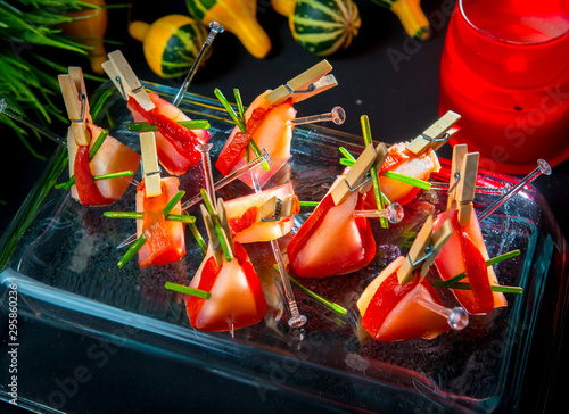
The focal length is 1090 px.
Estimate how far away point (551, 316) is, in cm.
51.0
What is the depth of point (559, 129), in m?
0.544
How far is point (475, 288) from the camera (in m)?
0.477
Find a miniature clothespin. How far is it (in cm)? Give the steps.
Pixel: (463, 182)
Opposite edges: (462, 225), (464, 145)
Apparent size = √((464 - 462)² + (225 - 145)²) = 80 px
Real size ≈ 3.5 cm
Distance = focal length · real size / apparent size = 1090 · 3.5 / 80 = 47.7 cm
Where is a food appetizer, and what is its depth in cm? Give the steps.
Pixel: (467, 239)
Opposite edges: (455, 146), (477, 313)
Apparent size = √((477 - 455)² + (313 - 146)²) = 168 px
Real size ≈ 7.4 cm
Distance = focal length · real size / apparent size = 1090 · 7.4 / 168 = 48.0 cm
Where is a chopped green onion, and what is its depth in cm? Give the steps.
Pixel: (183, 123)
Opposite edges: (126, 126), (208, 124)
Apparent size = √((208 - 126)² + (126 - 124)²) = 82 px
Real size ≈ 3.9 cm
Distance = focal length · real size / apparent size = 1090 · 3.9 / 82 = 51.8 cm
